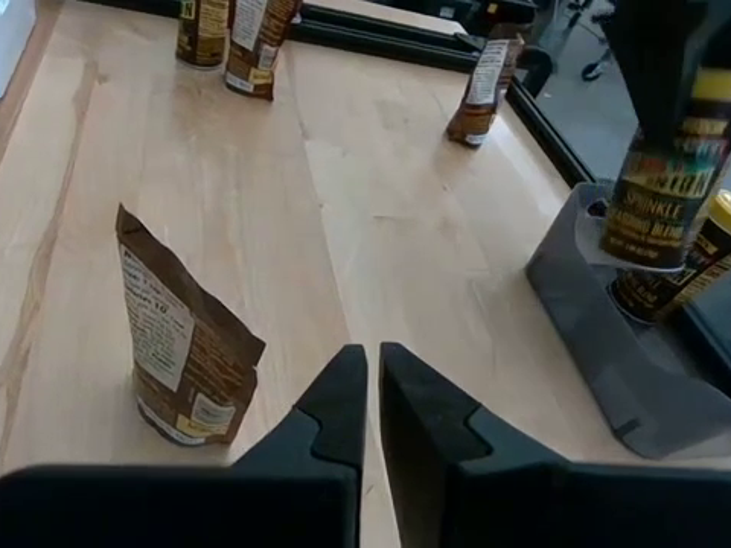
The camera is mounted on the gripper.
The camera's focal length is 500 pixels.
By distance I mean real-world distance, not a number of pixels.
Compute the norm of the vector from the point at (57,28) to the point at (390,320).
Answer:
About 0.434 m.
what is the distance from camera to the point at (395,90) minus the distance to the point at (390,320)
Answer:
About 0.241 m.
the depth at the point at (443,34)?
Answer:
About 0.709 m.
How far are the point at (139,302) and the point at (443,34) from each other?
Answer:
About 0.655 m.
Which of these is closer to the viewer: the point at (139,302) or the point at (26,216)?
Answer:
The point at (139,302).
What distance separates the point at (399,139) from the camera?
Answer:
About 0.519 m.
